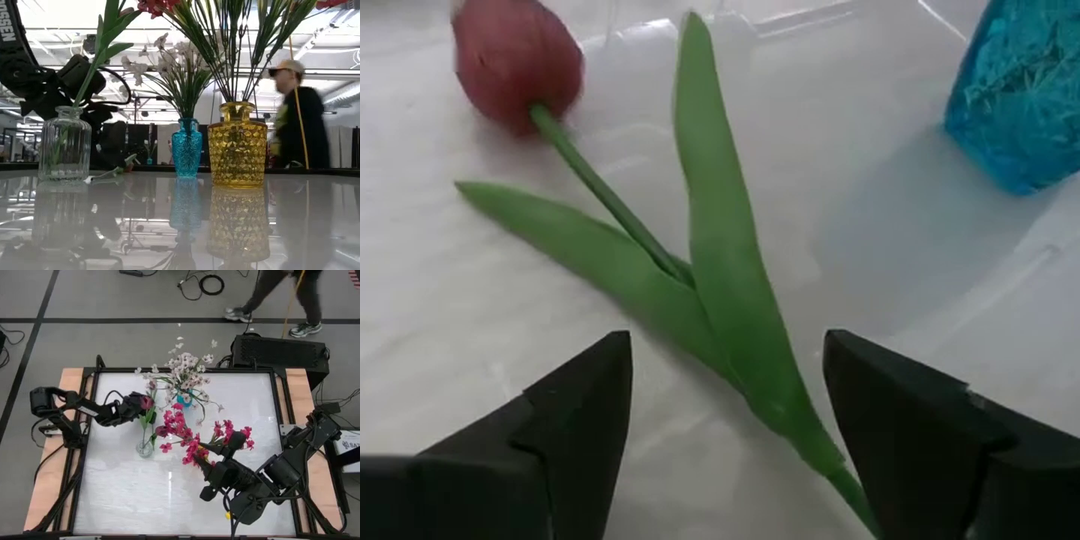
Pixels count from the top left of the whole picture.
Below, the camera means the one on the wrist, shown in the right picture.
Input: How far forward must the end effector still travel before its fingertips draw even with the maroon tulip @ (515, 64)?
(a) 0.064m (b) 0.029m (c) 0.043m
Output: (c) 0.043m
